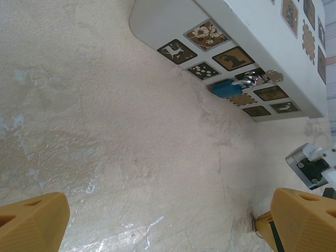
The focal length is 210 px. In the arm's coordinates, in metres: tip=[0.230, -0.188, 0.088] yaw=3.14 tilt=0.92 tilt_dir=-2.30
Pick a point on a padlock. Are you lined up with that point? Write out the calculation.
Padlock: at (229, 88)
Going straight down, the gripper lands at: (101, 184)
Offset right in the image ≈ 0.120 m
Offset up in the image ≈ 0.093 m
Image right, in the arm's axes = (cos(yaw), sin(yaw)) = (cos(3.14), sin(3.14)) = (-1.000, 0.002)
Image up, in the arm's axes = (-sin(yaw), cos(yaw)) = (-0.002, -1.000)
Move = offset right · image right + offset up · image up = 0.120 · (-1.000, 0.002) + 0.093 · (-0.002, -1.000) = (-0.120, -0.093) m
Goal = tip + move = (0.230, -0.188) + (-0.120, -0.093) = (0.110, -0.281) m
Length of the move = √((-0.120)² + (-0.093)²) = 0.152 m
Lined up (within 0.02 m)? 0.152 ≥ 0.02, so no
